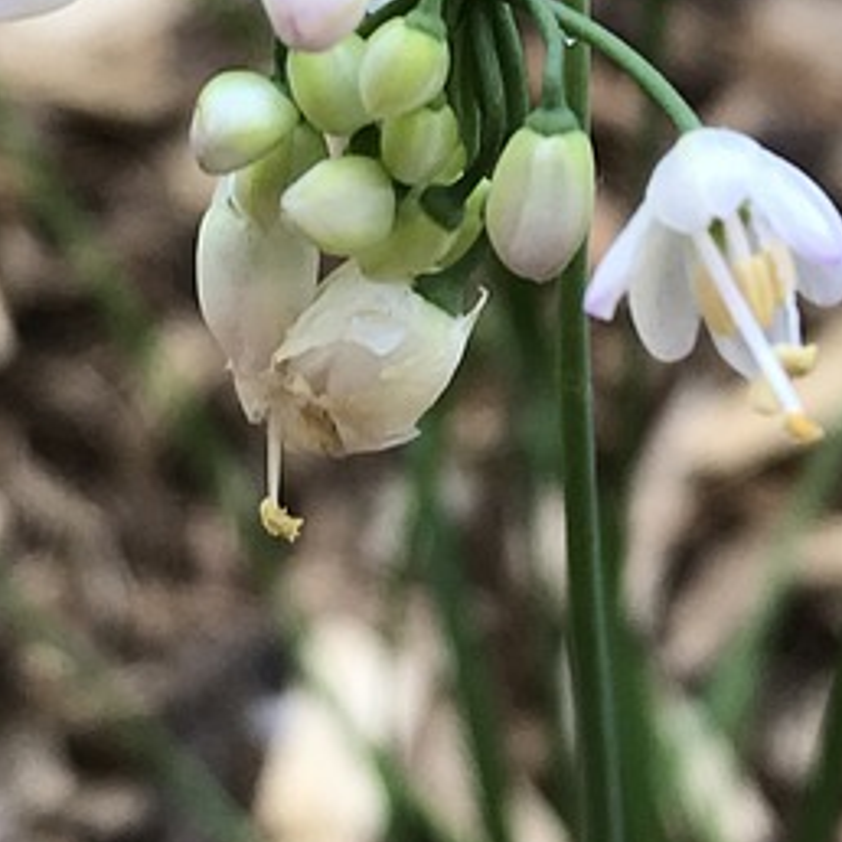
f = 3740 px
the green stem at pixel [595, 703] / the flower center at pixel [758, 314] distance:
2.0 cm
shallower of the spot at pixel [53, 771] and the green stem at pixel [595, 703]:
the green stem at pixel [595, 703]
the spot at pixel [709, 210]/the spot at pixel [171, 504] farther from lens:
the spot at pixel [171, 504]
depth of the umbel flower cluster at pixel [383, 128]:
15.4 cm
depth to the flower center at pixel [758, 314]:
16.6 cm
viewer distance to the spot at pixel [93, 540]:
31.3 cm
